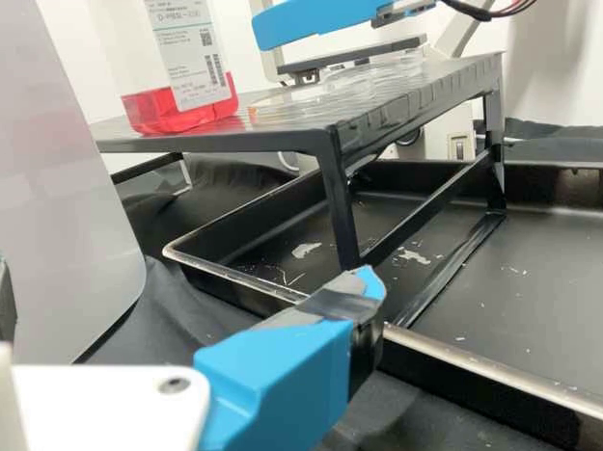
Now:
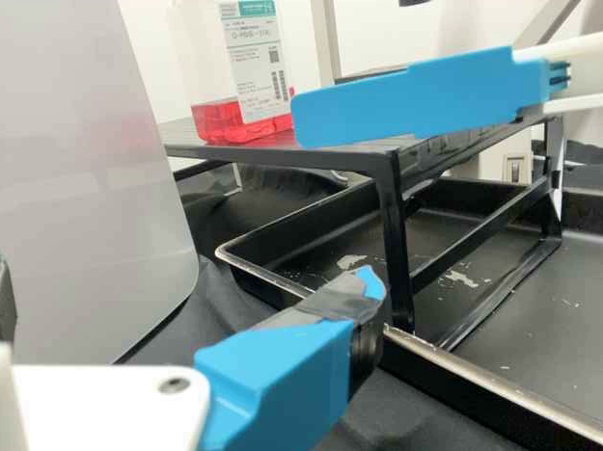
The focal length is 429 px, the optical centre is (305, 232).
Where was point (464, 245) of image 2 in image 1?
[413, 221]
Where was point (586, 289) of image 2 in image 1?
[532, 256]
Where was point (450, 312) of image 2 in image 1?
[405, 291]
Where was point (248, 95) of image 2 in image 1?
[181, 81]
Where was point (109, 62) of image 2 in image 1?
[24, 52]
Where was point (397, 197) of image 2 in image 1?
[340, 174]
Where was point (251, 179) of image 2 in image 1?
[201, 177]
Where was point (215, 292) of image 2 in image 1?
[165, 292]
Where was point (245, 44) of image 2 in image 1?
[173, 26]
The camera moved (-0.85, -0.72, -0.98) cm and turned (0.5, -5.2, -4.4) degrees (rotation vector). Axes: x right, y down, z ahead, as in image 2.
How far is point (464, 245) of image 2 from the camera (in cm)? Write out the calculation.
Match in image 1: (413, 221)
Lens distortion: small
Without the rotation = (413, 221) rotated by (-0.5, 5.2, 4.4) degrees = (456, 235)
Shift in y = 235 - 245 = -10 px
Pixels from centre = 235 - 232 = 3 px
Depth = (focal length * move down - pixels from centre * move ahead) / shift = (429 * (-0.72) - 3 * (-0.98)) / (-10) = (-308.88 - (-2.94)) / (-10) = -305.94 / (-10) = 30.6 cm
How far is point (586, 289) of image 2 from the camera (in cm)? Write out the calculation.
Match in image 1: (532, 256)
Lens distortion: small
Without the rotation = (532, 256) rotated by (-0.5, 5.2, 4.4) degrees = (582, 281)
Shift in y = 281 - 289 = -8 px, too small to triangulate
Estimated depth ≈ 33.6 cm
